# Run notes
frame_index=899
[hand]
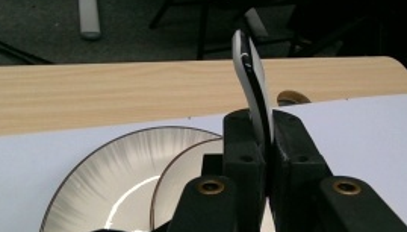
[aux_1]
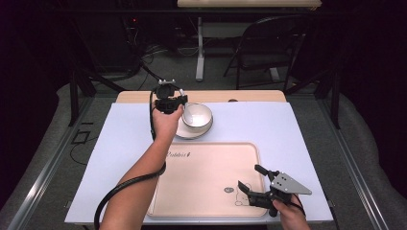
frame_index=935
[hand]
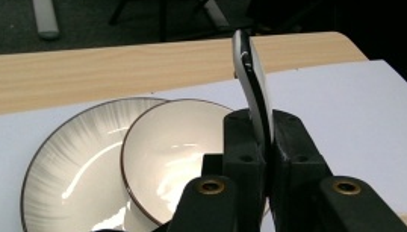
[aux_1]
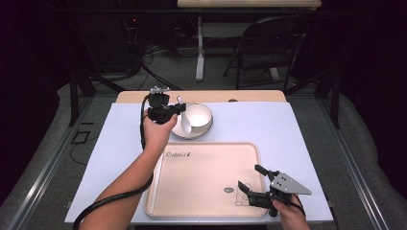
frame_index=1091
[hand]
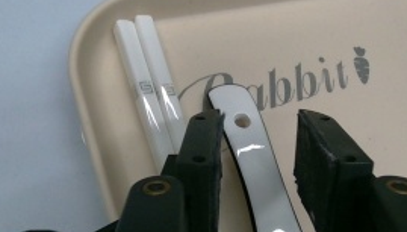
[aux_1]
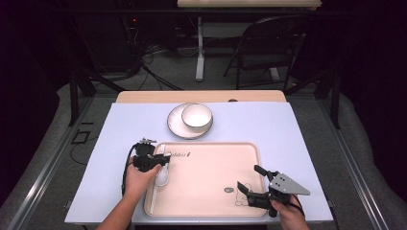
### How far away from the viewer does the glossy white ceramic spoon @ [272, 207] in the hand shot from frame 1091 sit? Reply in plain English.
About 9.6 centimeters from the camera.

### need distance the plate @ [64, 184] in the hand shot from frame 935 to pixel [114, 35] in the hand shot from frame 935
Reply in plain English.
Looks like 121.6 centimeters.

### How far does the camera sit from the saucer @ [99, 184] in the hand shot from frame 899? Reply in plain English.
The camera is 25.4 centimeters from the saucer @ [99, 184] in the hand shot from frame 899.

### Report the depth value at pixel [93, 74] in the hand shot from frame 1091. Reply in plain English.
About 12.3 centimeters.

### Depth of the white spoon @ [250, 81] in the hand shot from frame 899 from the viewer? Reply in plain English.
The depth is 9.2 centimeters.

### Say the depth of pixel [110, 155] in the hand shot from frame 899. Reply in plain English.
26.1 centimeters.

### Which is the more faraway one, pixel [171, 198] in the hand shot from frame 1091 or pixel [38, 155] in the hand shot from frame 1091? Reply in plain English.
pixel [38, 155] in the hand shot from frame 1091

